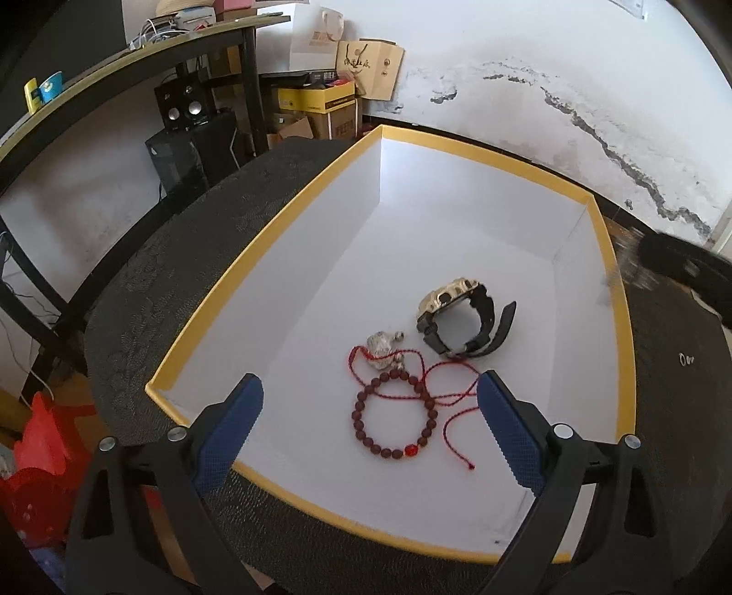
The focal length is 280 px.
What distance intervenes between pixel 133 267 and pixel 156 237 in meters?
0.06

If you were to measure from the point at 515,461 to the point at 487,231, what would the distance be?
11.28 inches

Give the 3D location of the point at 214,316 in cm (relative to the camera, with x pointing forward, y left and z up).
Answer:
(13.7, 8.3, -1.0)

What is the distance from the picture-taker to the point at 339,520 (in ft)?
0.26

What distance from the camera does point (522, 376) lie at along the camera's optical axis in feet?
0.69

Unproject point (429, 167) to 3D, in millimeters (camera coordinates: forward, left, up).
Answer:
(275, -67, 139)

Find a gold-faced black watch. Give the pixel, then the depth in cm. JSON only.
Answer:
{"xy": [458, 316], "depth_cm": 24.5}

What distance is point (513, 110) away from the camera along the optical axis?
105.2 centimetres

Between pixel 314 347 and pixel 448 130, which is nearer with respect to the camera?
pixel 314 347

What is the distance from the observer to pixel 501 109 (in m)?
1.08

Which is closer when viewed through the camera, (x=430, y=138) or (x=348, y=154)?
(x=348, y=154)

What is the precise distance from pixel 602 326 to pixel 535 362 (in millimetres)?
80

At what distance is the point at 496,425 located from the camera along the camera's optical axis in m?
0.09

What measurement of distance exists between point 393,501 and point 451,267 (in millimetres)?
222

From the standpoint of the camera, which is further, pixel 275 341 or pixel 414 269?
pixel 414 269

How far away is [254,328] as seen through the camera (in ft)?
0.59

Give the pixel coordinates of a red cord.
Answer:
(386, 355)

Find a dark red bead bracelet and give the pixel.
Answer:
(394,417)

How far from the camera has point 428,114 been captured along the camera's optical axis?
4.223 feet

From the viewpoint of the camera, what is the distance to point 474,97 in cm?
110.2
